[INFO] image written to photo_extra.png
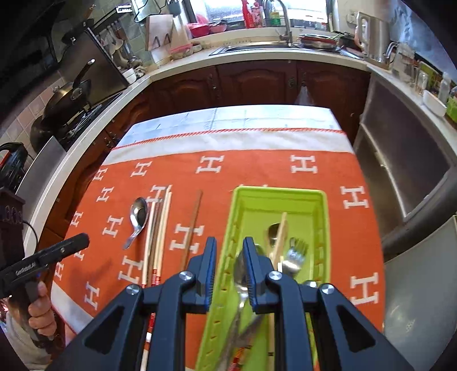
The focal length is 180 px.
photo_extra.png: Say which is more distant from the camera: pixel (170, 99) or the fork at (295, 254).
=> Seen from the camera, of pixel (170, 99) and the fork at (295, 254) the further one is pixel (170, 99).
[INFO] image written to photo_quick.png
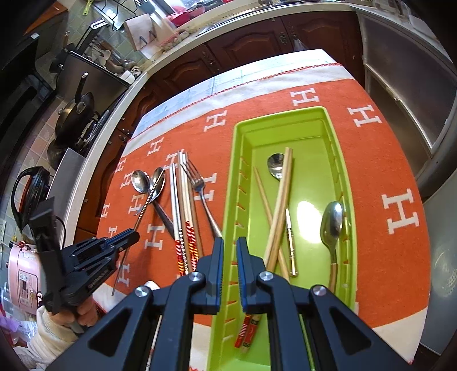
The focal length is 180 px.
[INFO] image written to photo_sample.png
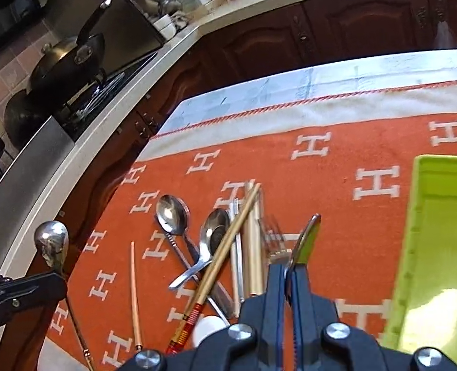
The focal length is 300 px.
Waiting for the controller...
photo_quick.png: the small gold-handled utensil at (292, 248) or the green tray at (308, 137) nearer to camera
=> In the comparison between the small gold-handled utensil at (292, 248) and the green tray at (308, 137), the closer to the camera is the small gold-handled utensil.
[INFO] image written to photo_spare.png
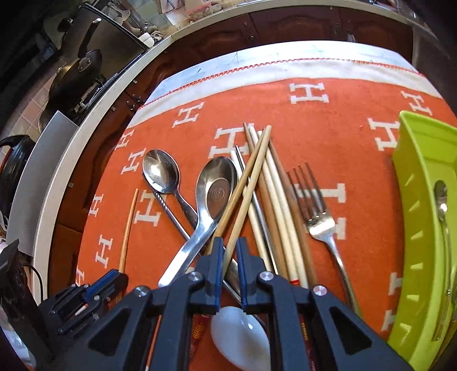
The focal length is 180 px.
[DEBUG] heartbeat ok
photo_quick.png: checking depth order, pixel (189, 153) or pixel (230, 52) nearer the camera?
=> Looking at pixel (189, 153) and pixel (230, 52), the camera sits closer to pixel (189, 153).
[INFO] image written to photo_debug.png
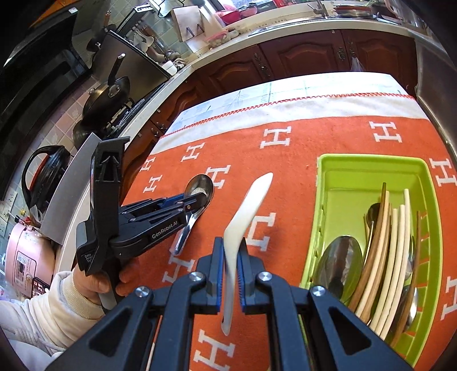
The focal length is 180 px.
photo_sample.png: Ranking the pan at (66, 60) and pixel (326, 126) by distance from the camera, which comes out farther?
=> Comparing pixel (326, 126) and the pan at (66, 60), the more distant object is the pan at (66, 60).
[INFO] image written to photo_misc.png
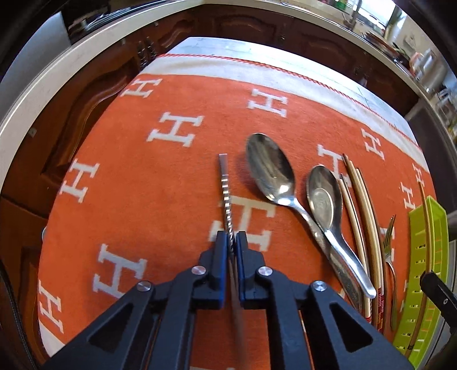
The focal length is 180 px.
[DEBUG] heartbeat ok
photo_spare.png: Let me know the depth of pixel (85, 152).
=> The camera is separated from pixel (85, 152) by 30.6cm.
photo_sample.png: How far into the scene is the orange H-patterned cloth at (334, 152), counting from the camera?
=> The orange H-patterned cloth at (334, 152) is at a depth of 33.8cm.
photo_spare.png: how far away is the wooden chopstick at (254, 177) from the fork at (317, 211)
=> The distance separating the fork at (317, 211) and the wooden chopstick at (254, 177) is roughly 5.7cm.
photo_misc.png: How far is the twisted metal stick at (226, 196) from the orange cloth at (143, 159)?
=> A string stretched from the twisted metal stick at (226, 196) to the orange cloth at (143, 159) would measure 8.4cm.
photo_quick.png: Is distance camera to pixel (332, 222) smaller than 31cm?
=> Yes
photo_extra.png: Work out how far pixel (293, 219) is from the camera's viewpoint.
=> Pixel (293, 219) lies at roughly 23.2cm from the camera.
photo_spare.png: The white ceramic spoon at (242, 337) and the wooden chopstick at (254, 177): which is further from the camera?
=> Of the pair the white ceramic spoon at (242, 337) and the wooden chopstick at (254, 177), the one farther out is the wooden chopstick.
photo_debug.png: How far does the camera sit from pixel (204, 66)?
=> Along the camera's viewing axis, pixel (204, 66) is 66.7cm out.
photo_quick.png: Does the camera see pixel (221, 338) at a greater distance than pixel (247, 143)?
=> No
